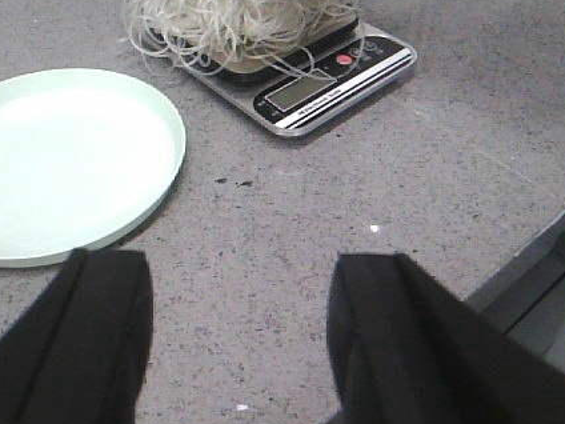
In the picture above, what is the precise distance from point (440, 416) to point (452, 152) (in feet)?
1.286

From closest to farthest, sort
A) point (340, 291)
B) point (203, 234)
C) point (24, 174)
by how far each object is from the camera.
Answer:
point (340, 291) < point (203, 234) < point (24, 174)

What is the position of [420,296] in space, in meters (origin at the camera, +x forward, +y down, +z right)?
(0.100, 0.012, 0.020)

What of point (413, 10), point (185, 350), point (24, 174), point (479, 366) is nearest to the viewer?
point (479, 366)

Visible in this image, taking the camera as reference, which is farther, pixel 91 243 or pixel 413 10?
pixel 413 10

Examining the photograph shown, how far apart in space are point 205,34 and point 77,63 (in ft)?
0.421

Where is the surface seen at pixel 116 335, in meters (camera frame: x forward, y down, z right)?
(0.090, 0.017, -0.023)

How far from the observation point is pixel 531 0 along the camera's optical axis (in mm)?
600

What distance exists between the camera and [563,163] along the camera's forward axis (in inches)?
17.78

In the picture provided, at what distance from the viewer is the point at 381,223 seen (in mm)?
411

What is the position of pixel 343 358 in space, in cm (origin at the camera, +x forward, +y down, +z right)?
(10.6, 2.3, 0.9)

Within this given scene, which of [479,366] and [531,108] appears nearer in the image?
[479,366]

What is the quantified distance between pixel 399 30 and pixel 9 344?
53.2 cm

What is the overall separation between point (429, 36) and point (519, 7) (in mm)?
100

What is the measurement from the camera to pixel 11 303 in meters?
0.365

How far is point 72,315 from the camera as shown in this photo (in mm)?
94

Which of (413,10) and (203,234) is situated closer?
(203,234)

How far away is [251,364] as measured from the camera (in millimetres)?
345

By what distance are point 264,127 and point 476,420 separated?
402mm

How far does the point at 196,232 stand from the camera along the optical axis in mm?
402

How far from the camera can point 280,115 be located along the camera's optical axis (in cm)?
44.8

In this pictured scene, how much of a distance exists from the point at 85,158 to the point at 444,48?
0.307 m

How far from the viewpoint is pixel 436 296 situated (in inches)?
3.87
